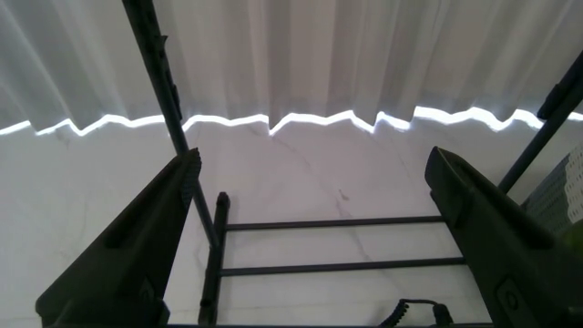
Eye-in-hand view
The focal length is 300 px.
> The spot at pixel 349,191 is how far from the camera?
~40.3 inches
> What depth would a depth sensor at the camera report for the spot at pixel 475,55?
~45.8 inches
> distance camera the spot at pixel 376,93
~47.4 inches
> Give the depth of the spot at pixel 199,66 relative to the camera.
~45.6 inches
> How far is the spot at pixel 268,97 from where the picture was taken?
~47.3 inches
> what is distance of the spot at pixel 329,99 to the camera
~50.3 inches
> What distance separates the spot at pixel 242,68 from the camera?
~46.0 inches
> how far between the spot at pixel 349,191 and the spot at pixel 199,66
~29.5 inches
